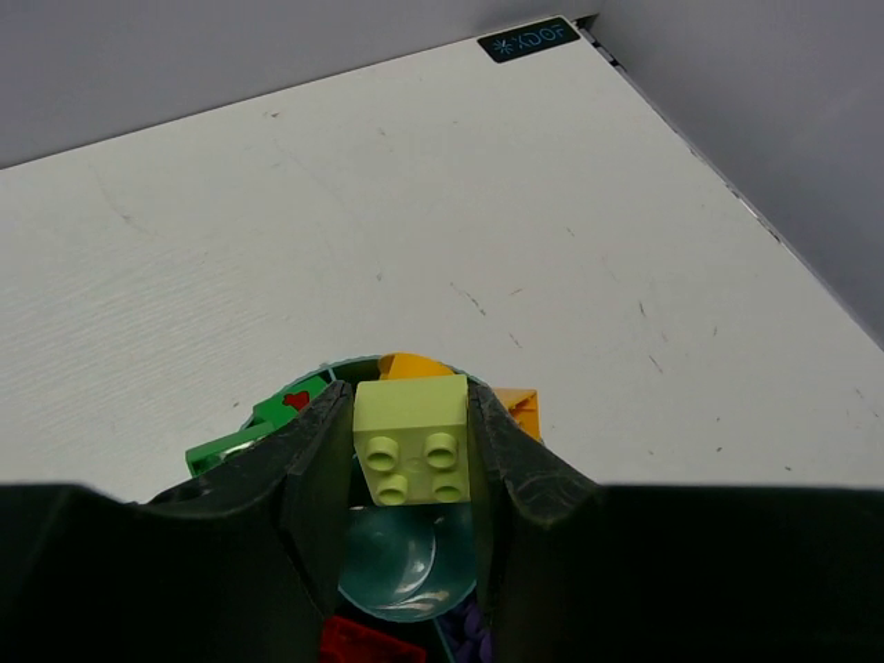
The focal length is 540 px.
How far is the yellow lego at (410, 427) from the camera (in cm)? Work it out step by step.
True size ≈ 3.6 cm
Opposite edges: (410, 379), (412, 504)
Size in the image = √((412 − 410)² + (504 − 379)²) = 125 px
Depth = focal length × true size ÷ size in the image = 540 × 3.6 ÷ 125 = 15.6 cm
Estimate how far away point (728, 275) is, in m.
0.431
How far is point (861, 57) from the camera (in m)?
0.408
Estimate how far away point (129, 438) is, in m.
0.292
